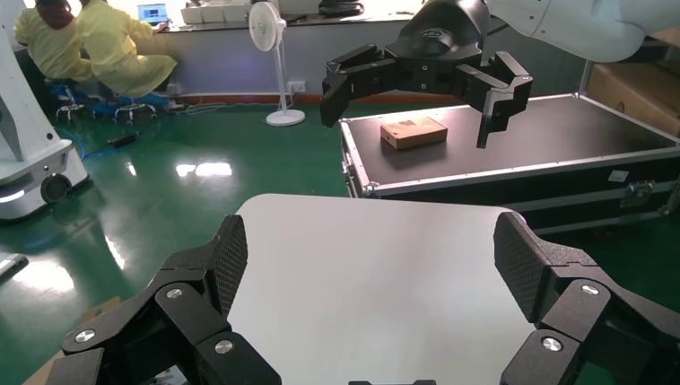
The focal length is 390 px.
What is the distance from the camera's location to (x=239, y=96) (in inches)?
158.33

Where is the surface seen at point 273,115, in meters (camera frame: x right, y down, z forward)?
(-0.606, -0.698, 3.575)

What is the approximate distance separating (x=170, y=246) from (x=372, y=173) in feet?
4.128

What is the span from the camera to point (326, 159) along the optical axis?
2965mm

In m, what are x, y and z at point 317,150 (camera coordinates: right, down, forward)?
(-0.180, -0.331, 3.101)

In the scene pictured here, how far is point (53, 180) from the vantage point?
2.398m

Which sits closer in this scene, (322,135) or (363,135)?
(363,135)

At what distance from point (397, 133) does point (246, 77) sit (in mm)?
2734

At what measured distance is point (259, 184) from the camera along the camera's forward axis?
2.631m

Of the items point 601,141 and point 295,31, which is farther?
point 295,31

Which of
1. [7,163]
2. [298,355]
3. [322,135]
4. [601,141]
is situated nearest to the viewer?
[298,355]

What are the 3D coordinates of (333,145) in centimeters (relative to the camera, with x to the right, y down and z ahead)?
(-5.4, -37.5, 317.3)

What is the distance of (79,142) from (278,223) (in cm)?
313.2

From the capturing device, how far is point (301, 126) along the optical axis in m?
3.512

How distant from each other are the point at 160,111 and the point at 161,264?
2.301 m

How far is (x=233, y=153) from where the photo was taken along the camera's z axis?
3020mm

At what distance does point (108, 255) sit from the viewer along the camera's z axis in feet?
6.558

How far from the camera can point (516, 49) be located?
3.423 metres

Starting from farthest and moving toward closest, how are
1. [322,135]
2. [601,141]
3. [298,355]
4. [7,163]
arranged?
[322,135] > [7,163] > [601,141] > [298,355]

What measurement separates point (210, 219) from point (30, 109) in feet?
4.115

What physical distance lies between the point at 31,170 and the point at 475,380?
2737mm

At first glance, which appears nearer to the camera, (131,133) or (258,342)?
(258,342)

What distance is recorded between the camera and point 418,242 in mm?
719
